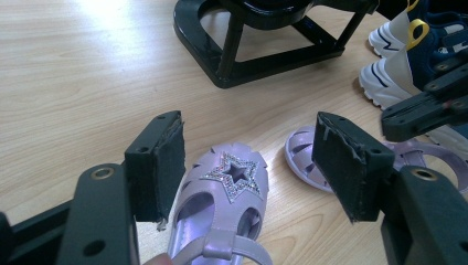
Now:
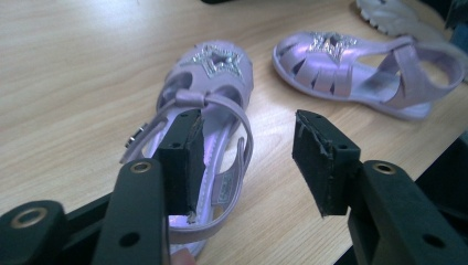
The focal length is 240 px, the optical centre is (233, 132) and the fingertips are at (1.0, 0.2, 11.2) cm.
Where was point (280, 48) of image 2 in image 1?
[294, 144]
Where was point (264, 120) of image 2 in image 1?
[277, 221]
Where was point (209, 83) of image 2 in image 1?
[231, 211]
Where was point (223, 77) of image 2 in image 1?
[243, 199]
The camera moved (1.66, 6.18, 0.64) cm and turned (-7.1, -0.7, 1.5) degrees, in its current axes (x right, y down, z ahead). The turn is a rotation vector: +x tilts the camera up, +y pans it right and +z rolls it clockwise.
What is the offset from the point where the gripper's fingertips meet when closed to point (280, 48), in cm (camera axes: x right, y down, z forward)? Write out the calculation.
Same point in image 1: (294, 144)
Lens distortion: small
Corrected for the turn = (294, 144) rotated by (7.1, 0.7, -1.5) degrees = (297, 113)
Parallax in y = 113 − 48 = 65 px
Pixels from centre = 113 − 132 = -19 px
Depth = (focal length × move down − pixels from centre × move ahead) ÷ parallax = (240 × 6.18 − (-19) × 0.64) ÷ 65 = (1483.2 − (-12.16)) ÷ 65 = 1495.36 ÷ 65 = 23.0 cm
Right of the camera = (x − centre x) × depth ÷ focal length = (280 − 233) × 23.0 ÷ 240 = 4.5 cm
Down from the camera = (y − centre y) × depth ÷ focal length = (48 − 132) × 23.0 ÷ 240 = -8.1 cm
From the fingertips = (right, down, depth) − fingertips = (4.5, -8.1, 23.0) − (1.0, 0.2, 11.2) = (3.5, -8.3, 11.8) cm
Between the fingers? no
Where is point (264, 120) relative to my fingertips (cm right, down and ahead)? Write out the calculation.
Same point in image 1: (277, 221)
Lens distortion: small
Corrected for the turn = (277, 221) rotated by (7.1, 0.7, -1.5) degrees = (280, 188)
Parallax in y = 188 − 120 = 68 px
Pixels from centre = 188 − 132 = 56 px
Depth = (focal length × move down − pixels from centre × move ahead) ÷ parallax = (240 × 6.18 − 56 × 0.64) ÷ 68 = (1483.2 − 35.84) ÷ 68 = 1447.36 ÷ 68 = 21.3 cm
Right of the camera = (x − centre x) × depth ÷ focal length = (264 − 233) × 21.3 ÷ 240 = 2.8 cm
Down from the camera = (y − centre y) × depth ÷ focal length = (120 − 132) × 21.3 ÷ 240 = -1.1 cm
From the fingertips = (right, down, depth) − fingertips = (2.8, -1.1, 21.3) − (1.0, 0.2, 11.2) = (1.8, -1.3, 10.1) cm
Between the fingers? no
